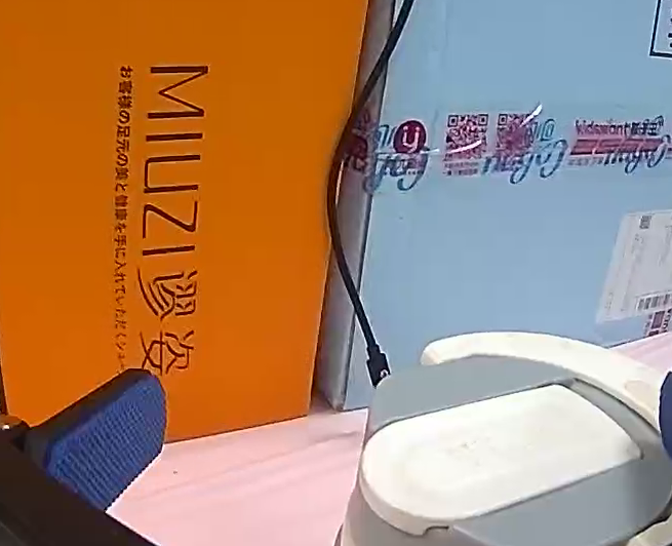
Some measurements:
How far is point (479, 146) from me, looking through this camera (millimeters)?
359 millimetres

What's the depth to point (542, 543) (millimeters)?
116 millimetres

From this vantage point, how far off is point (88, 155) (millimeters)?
272 millimetres

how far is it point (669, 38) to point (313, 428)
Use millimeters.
289 millimetres

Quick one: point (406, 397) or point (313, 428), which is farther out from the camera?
point (313, 428)

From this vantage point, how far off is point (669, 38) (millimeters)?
391 millimetres

